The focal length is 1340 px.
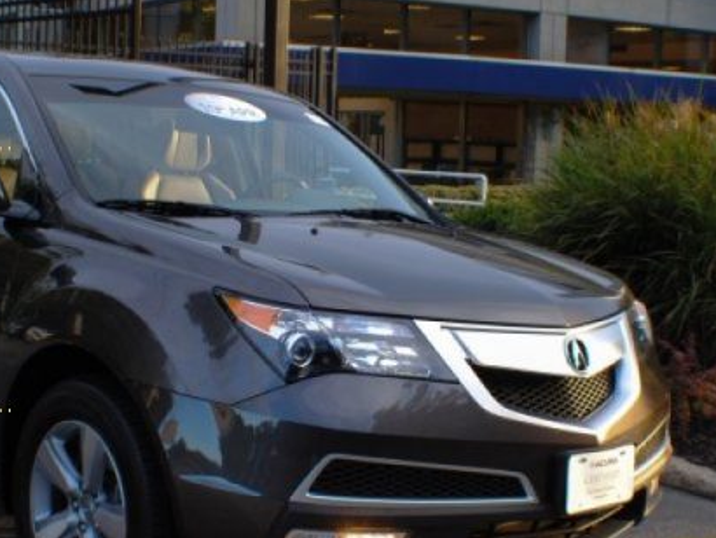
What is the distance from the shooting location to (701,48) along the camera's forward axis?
1474 inches

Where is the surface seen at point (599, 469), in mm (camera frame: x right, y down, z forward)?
(704, 582, 3876)

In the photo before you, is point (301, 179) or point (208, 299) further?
point (301, 179)

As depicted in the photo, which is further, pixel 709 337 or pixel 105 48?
pixel 105 48

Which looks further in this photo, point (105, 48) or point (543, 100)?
point (543, 100)

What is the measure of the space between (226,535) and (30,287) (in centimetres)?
121

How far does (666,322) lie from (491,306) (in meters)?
3.98

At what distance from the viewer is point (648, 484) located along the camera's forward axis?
4227 mm

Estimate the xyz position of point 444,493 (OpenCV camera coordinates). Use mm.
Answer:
(237, 615, 3640)

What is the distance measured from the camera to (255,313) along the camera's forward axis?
12.0ft

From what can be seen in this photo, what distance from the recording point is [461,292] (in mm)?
3895

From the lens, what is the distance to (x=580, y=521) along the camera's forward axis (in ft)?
12.9

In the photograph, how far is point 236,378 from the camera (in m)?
3.59

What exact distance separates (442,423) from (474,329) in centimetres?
32

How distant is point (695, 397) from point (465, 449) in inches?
142

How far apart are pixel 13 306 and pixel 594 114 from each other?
6.04 metres

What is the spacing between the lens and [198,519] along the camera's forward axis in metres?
3.60

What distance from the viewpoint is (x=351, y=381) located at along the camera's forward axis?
3.57m

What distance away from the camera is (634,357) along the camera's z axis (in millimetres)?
4328

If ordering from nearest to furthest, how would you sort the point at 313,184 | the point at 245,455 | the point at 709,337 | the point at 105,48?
the point at 245,455, the point at 313,184, the point at 709,337, the point at 105,48

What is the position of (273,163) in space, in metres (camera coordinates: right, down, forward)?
(-0.33, -0.40, 5.13)

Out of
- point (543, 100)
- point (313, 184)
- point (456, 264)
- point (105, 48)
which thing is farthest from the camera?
point (543, 100)

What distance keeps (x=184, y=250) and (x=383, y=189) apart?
63.7 inches
